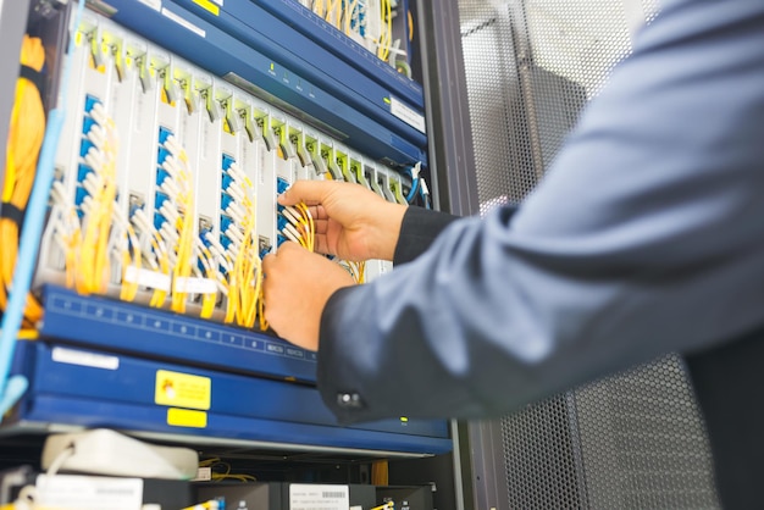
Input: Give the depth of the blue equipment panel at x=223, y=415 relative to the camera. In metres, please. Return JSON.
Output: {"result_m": 1.148}
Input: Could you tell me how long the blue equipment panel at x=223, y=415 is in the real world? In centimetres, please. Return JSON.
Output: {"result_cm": 44.0}
